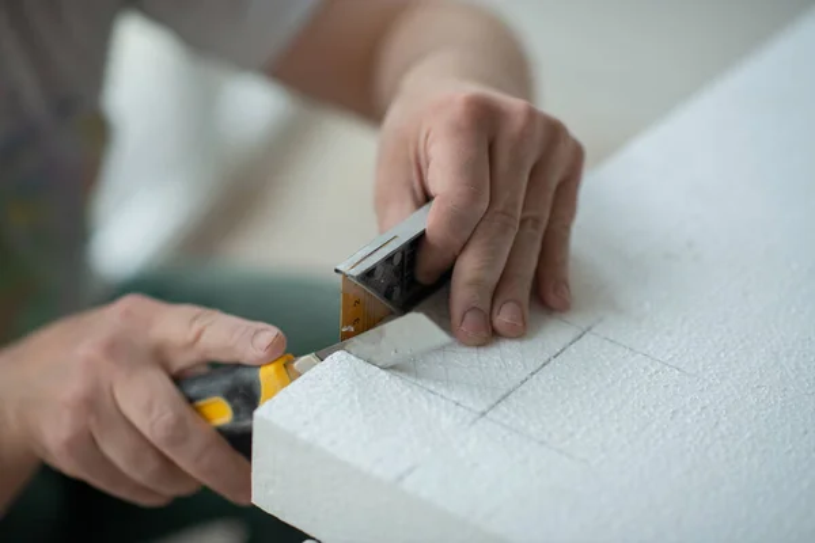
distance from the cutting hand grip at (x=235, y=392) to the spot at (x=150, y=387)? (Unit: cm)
Approximately 4.8 centimeters
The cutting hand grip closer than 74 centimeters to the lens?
Yes
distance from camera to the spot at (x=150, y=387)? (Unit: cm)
Approximately 61.7 centimeters
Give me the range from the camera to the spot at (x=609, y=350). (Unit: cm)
Approximately 58.8 centimeters
